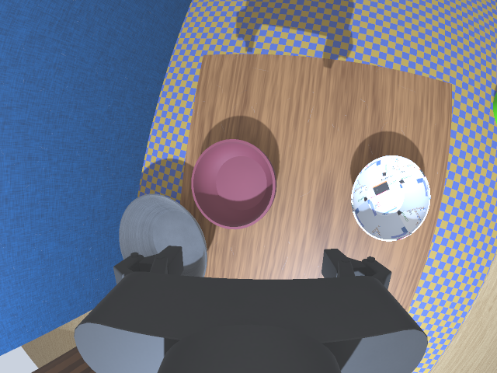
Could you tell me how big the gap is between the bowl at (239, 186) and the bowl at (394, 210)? Approx. 10.0 centimetres.
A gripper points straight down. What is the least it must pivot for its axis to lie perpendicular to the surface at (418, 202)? Approx. 57°.
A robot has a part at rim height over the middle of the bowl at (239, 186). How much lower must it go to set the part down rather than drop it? Approx. 4.1 centimetres.
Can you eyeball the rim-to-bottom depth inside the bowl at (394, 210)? Approx. 3.8 centimetres.
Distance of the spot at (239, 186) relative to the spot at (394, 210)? Approx. 23.5 centimetres.
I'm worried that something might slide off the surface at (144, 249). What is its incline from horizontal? Approx. 58°.
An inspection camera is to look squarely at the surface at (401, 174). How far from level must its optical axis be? Approx. 39°.
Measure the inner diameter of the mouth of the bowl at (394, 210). Approx. 10.7 centimetres.
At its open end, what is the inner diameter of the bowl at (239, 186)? Approx. 11.9 centimetres.
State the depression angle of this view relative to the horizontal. Approx. 72°.
